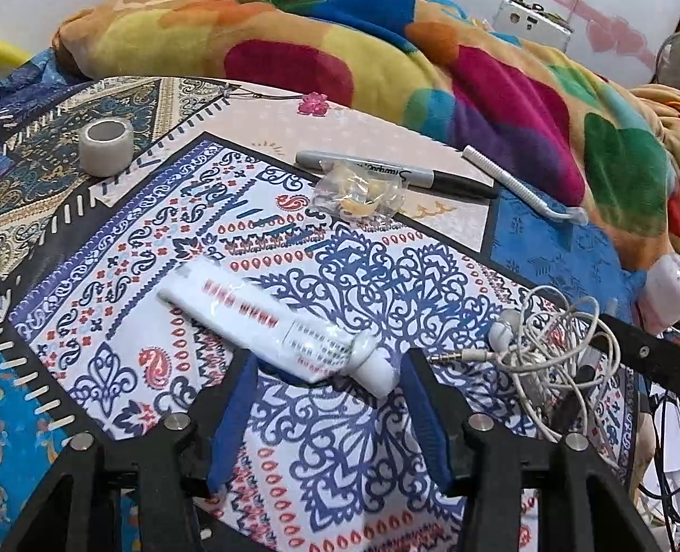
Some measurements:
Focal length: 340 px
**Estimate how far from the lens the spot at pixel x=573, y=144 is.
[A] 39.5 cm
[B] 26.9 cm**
B

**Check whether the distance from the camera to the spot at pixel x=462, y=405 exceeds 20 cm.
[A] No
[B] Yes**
A

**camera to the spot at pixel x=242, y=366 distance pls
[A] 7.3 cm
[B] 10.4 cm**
B

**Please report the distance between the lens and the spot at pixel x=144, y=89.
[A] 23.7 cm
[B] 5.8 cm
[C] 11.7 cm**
A

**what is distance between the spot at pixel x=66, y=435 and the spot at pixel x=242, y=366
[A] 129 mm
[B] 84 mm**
B

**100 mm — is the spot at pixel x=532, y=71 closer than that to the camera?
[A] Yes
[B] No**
B

